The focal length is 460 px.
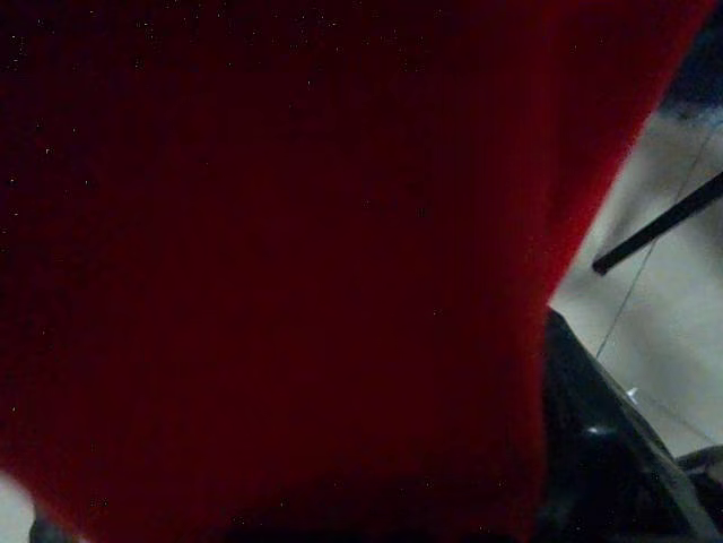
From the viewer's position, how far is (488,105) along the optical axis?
0.06m

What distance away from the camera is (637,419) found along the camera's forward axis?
67mm

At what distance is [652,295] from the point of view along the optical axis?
714mm

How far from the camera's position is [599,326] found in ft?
2.25

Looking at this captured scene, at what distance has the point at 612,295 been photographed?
708 mm

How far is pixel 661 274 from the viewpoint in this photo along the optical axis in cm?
73.3
